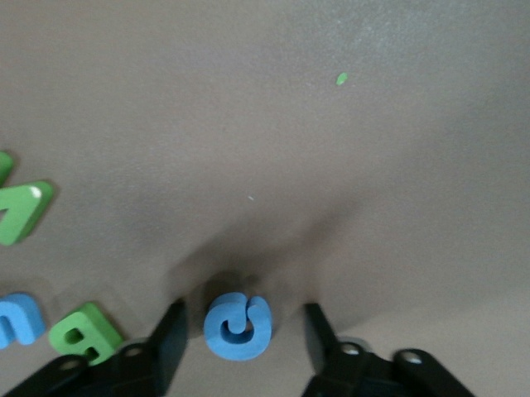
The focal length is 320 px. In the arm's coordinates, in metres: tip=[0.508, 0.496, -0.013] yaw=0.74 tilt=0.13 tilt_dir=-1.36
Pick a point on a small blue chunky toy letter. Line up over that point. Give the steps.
Small blue chunky toy letter: pixel (237, 327)
Going straight down, the gripper lands at: (245, 316)
Offset right in the image ≈ -0.002 m
Offset up in the image ≈ 0.007 m, after correcting for the viewing angle (in raw pixels, the point is below the landing spot)
Image right, in the arm's axes = (cos(yaw), sin(yaw)) = (cos(0.74), sin(0.74)) = (0.738, 0.674)
Image up, in the arm's axes = (-sin(yaw), cos(yaw)) = (-0.674, 0.738)
Move = offset right * image right + offset up * image up = -0.002 * (0.738, 0.674) + 0.007 * (-0.674, 0.738) = (-0.006, 0.004) m
Goal = tip + move = (0.508, 0.496) + (-0.006, 0.004) = (0.502, 0.500) m
Distance to move = sqrt((-0.006)^2 + 0.004^2) = 0.007 m
Already lined up (within 0.02 m)? 0.007 < 0.02, so yes
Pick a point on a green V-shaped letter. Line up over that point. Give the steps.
Green V-shaped letter: pixel (21, 211)
Going straight down, the gripper lands at: (245, 316)
Offset right in the image ≈ -0.092 m
Offset up in the image ≈ 0.061 m
Image right, in the arm's axes = (cos(yaw), sin(yaw)) = (cos(0.74), sin(0.74)) = (0.738, 0.674)
Image up, in the arm's axes = (-sin(yaw), cos(yaw)) = (-0.674, 0.738)
Move = offset right * image right + offset up * image up = -0.092 * (0.738, 0.674) + 0.061 * (-0.674, 0.738) = (-0.109, -0.017) m
Goal = tip + move = (0.508, 0.496) + (-0.109, -0.017) = (0.399, 0.479) m
Distance to move = sqrt((-0.109)^2 + (-0.017)^2) = 0.110 m
Already lined up (within 0.02 m)? 0.110 >= 0.02, so no
